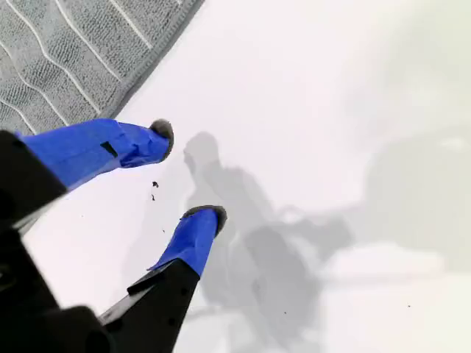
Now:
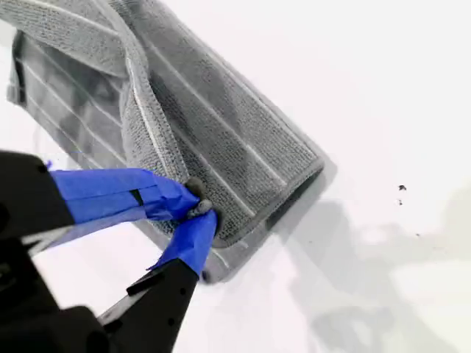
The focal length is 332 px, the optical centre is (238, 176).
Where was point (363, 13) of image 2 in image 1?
out of view
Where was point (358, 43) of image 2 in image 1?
out of view
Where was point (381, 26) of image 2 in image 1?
out of view
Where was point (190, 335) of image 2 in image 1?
out of view
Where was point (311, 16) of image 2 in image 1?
out of view
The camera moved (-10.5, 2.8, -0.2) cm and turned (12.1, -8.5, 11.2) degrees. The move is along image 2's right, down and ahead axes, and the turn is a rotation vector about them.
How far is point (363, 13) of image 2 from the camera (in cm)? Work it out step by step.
In image 1: out of view, so can't triangulate
Estimated depth ≈ 19.0 cm
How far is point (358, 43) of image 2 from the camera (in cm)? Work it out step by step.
In image 1: out of view, so can't triangulate
Estimated depth ≈ 19.1 cm
